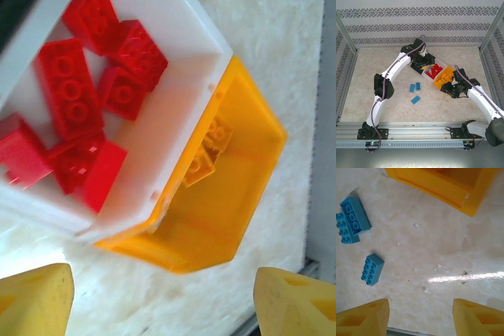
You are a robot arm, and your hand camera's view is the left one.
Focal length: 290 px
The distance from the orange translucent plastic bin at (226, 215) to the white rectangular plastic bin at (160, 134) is 12 cm.
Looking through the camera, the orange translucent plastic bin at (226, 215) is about 29 cm away.
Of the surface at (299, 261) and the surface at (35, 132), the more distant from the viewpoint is the surface at (299, 261).
